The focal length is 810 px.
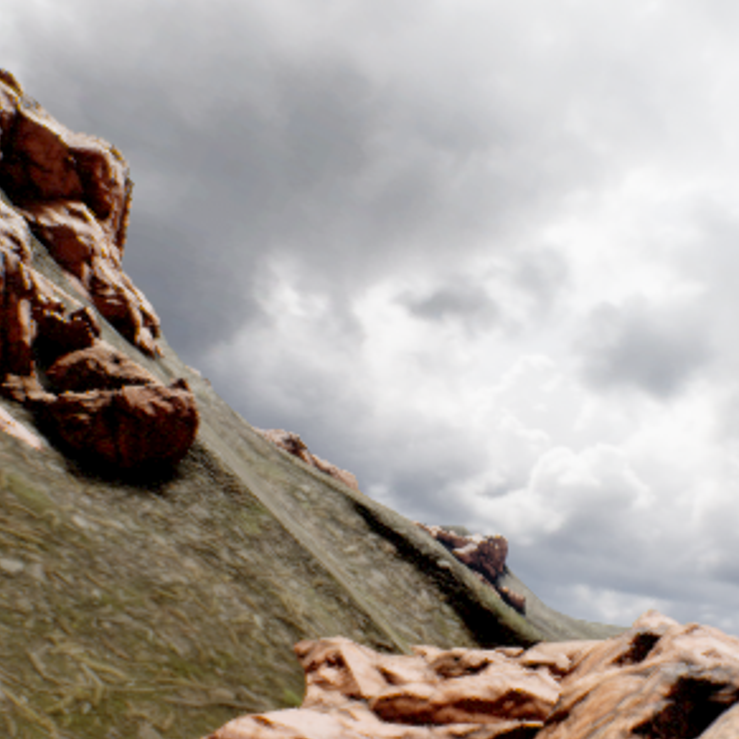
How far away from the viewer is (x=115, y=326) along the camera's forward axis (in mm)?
59526

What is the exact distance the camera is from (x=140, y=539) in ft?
112

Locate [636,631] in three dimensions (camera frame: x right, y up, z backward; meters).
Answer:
(11.92, -11.63, -34.42)

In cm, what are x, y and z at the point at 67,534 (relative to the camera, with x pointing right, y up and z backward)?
(-1051, -599, -3104)

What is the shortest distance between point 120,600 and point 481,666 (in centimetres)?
1300

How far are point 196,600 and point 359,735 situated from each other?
9622mm

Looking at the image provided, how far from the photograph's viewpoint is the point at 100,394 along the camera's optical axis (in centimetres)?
4102

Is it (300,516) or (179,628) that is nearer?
(179,628)

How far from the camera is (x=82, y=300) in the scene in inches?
2178

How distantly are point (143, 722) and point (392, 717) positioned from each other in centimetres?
820

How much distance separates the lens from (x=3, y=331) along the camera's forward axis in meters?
39.7

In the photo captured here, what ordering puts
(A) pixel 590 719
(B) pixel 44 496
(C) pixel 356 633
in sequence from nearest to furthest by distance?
(A) pixel 590 719
(B) pixel 44 496
(C) pixel 356 633

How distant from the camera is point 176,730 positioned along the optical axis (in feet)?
80.5

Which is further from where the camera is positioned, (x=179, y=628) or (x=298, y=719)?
(x=179, y=628)

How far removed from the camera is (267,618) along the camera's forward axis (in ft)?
110

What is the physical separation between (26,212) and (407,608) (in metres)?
36.6

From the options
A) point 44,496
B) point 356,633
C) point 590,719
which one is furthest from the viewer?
point 356,633

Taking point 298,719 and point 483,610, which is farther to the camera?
point 483,610

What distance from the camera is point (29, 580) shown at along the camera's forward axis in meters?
27.2

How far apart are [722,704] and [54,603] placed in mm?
19971

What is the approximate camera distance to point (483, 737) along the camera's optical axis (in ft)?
78.1

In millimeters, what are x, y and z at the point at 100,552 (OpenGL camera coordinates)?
(-9460, -6716, -31271)

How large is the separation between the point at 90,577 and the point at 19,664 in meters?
5.87
